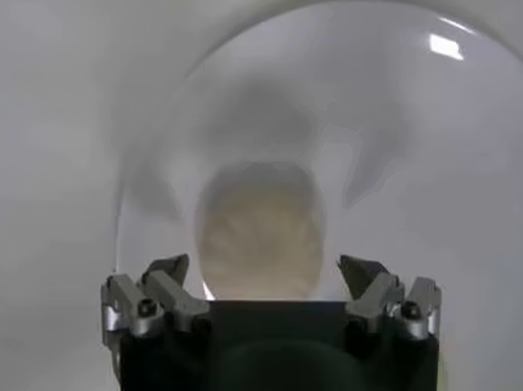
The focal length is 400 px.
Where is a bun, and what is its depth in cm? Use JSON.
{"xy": [260, 231], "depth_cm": 26.0}
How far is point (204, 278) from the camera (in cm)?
26.1
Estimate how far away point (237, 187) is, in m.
0.261
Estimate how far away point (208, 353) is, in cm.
13.3
